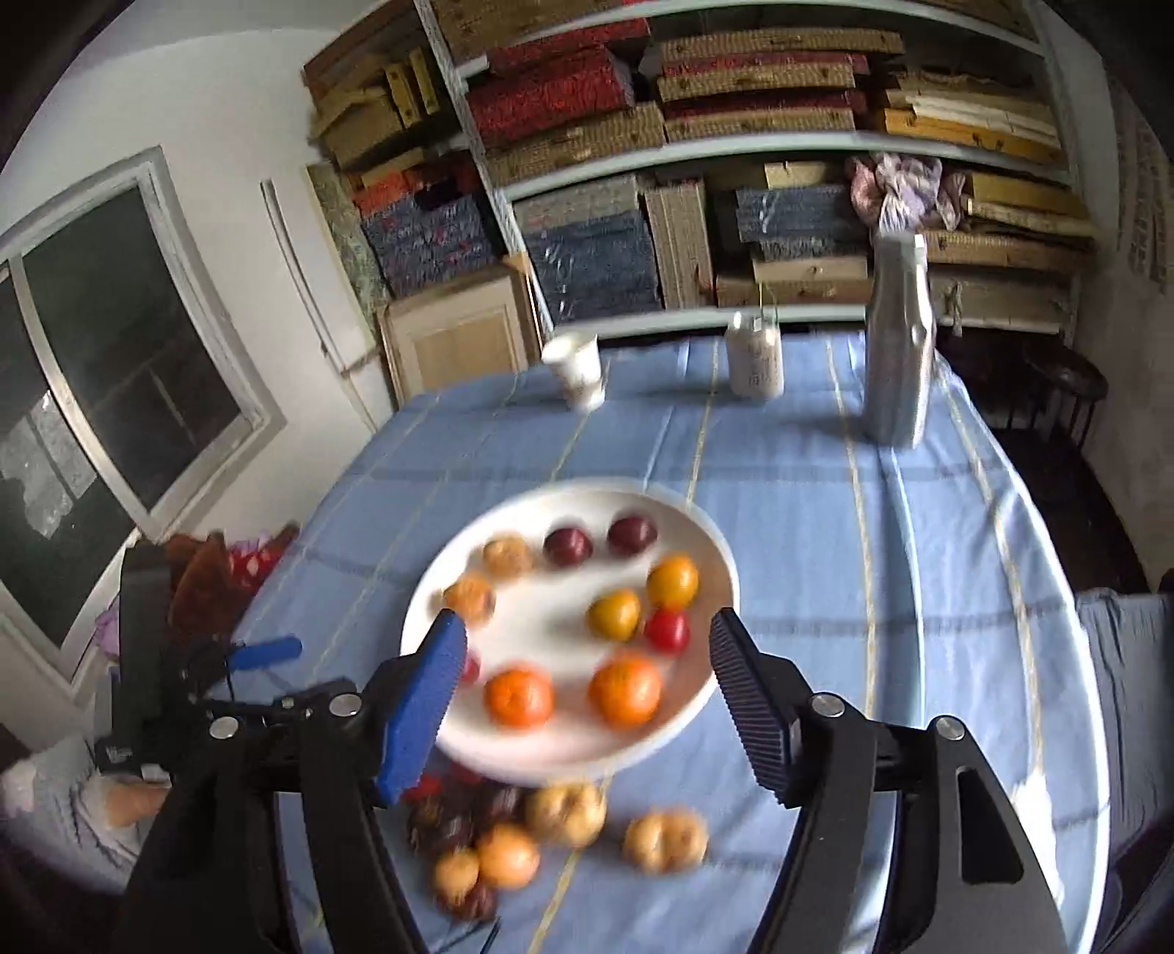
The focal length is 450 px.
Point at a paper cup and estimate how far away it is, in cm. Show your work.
Location: (572, 356)
Endpoints: (555, 374), (601, 368)
Size in pixels = sqrt((601 - 555)^2 + (374 - 368)^2) = 46 px
True size: about 5.9 cm
Depth = focal length * true size / size in pixels = 450 * 5.9 / 46 = 57.7 cm
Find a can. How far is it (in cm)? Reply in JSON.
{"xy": [752, 339], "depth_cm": 44.5}
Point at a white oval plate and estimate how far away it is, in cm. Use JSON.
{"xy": [536, 624], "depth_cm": 34.2}
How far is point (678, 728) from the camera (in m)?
0.228
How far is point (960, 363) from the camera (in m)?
1.029
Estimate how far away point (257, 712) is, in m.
0.168
